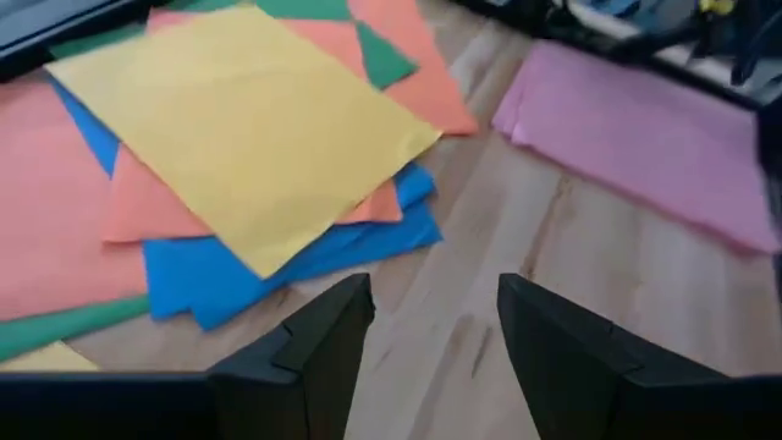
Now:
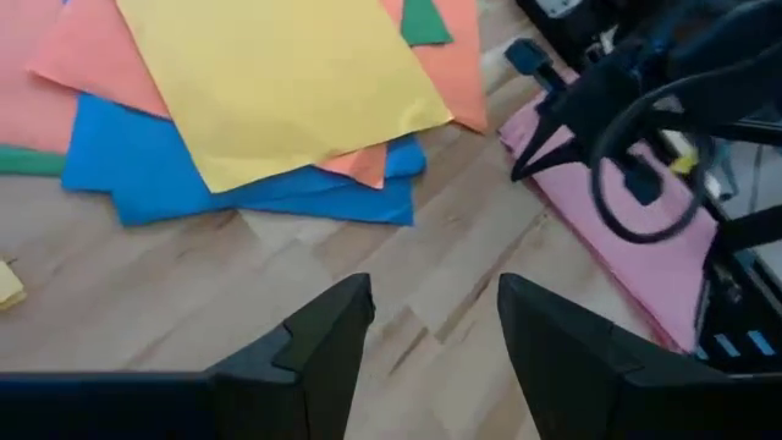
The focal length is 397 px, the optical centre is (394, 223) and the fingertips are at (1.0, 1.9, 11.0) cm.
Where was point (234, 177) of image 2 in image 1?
[276, 259]
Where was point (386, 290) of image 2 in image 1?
[441, 305]
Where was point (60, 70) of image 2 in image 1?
[123, 231]
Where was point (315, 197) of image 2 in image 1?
[348, 249]
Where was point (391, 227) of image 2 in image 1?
[424, 249]
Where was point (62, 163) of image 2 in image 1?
[147, 300]
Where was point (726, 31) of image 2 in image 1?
out of view
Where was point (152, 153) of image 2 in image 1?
[208, 266]
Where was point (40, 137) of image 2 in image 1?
[126, 287]
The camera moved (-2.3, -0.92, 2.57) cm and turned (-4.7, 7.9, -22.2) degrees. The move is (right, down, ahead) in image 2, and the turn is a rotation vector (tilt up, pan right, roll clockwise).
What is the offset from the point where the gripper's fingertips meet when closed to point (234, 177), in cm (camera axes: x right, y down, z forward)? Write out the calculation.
Match in image 1: (276, 259)
Lens distortion: small
Without the rotation = (276, 259) rotated by (4.7, -7.9, 22.2) degrees = (216, 168)
Disparity in x = 216 − 234 = -18 px
Pixels from centre = 216 − 394 = -178 px
Depth = (focal length × move right − pixels from centre × move ahead) ÷ disparity = (397 × (-2.3) − (-178) × 2.57) ÷ (-18) = (-913.1 − (-457.46)) ÷ (-18) = -455.64 ÷ (-18) = 25.3 cm
Right of the camera = (x − centre x) × depth ÷ focal length = (234 − 394) × 25.3 ÷ 397 = -10.2 cm
Down from the camera = (y − centre y) × depth ÷ focal length = (177 − 223) × 25.3 ÷ 397 = -2.9 cm
Offset = (right, down, depth) − fingertips = (-10.2, -2.9, 25.3) − (1.0, 1.9, 11.0) = (-11.2, -4.8, 14.3) cm
Is that point where the fingertips would close? no
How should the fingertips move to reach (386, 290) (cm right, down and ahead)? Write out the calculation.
Match in image 1: (441, 305)
Lens distortion: small
Without the rotation = (441, 305) rotated by (4.7, -7.9, 22.2) degrees = (359, 273)
Disparity in x = 359 − 386 = -27 px
Pixels from centre = 359 − 394 = -35 px
Depth = (focal length × move right − pixels from centre × move ahead) ÷ disparity = (397 × (-2.3) − (-35) × 2.57) ÷ (-27) = (-913.1 − (-89.95)) ÷ (-27) = -823.15 ÷ (-27) = 30.5 cm
Right of the camera = (x − centre x) × depth ÷ focal length = (386 − 394) × 30.5 ÷ 397 = -0.6 cm
Down from the camera = (y − centre y) × depth ÷ focal length = (290 − 223) × 30.5 ÷ 397 = 5.1 cm
Offset = (right, down, depth) − fingertips = (-0.6, 5.1, 30.5) − (1.0, 1.9, 11.0) = (-1.6, 3.2, 19.5) cm
Is that point where the fingertips would close? no
